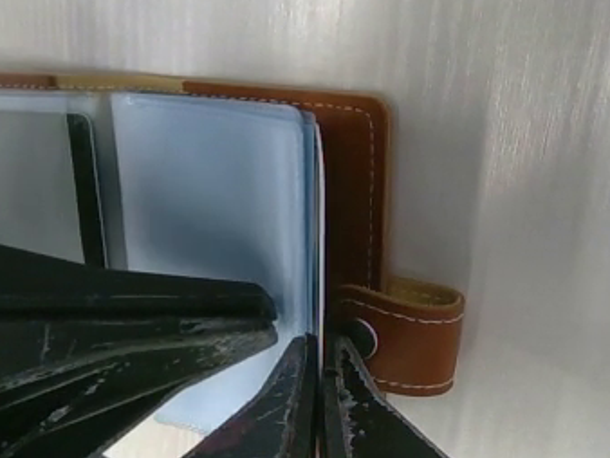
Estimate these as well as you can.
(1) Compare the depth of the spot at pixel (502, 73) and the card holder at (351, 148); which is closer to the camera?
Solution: spot at pixel (502, 73)
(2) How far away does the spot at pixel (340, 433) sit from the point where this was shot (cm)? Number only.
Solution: 9.1
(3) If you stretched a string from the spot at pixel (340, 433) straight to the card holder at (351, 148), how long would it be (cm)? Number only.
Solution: 8.1
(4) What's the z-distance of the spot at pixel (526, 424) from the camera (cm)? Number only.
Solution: 15.3
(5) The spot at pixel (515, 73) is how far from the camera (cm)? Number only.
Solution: 13.4
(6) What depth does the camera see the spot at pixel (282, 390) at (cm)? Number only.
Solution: 10.8
